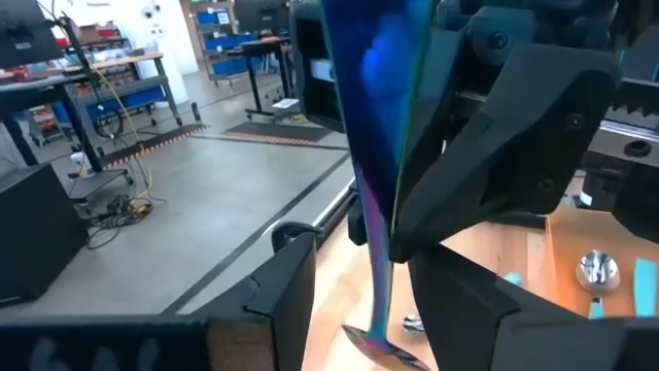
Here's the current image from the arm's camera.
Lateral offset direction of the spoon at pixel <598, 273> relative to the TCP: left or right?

Right.

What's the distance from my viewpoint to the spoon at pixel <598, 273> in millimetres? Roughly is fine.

Roughly 336 mm from the viewpoint.

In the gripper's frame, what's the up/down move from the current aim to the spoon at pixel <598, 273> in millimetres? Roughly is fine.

140 mm down relative to the gripper axis.

